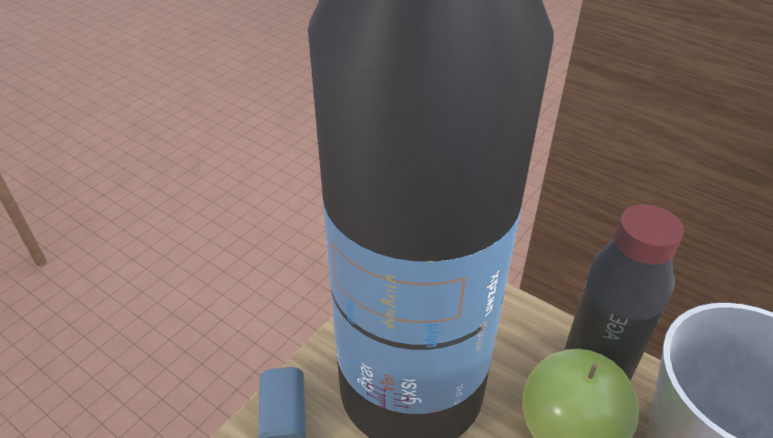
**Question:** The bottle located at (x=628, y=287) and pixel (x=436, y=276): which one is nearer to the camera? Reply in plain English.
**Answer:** Going with pixel (x=436, y=276).

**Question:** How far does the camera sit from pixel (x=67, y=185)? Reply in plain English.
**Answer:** The depth is 1967 mm.

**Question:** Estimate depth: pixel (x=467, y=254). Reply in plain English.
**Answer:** It's about 253 mm away.

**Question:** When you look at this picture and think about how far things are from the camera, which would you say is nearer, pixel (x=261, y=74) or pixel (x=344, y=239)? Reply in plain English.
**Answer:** pixel (x=344, y=239)

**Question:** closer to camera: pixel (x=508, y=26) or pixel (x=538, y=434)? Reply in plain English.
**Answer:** Pretty sure it's pixel (x=508, y=26).

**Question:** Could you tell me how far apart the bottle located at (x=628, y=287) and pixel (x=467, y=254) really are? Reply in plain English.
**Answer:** Around 118 mm.

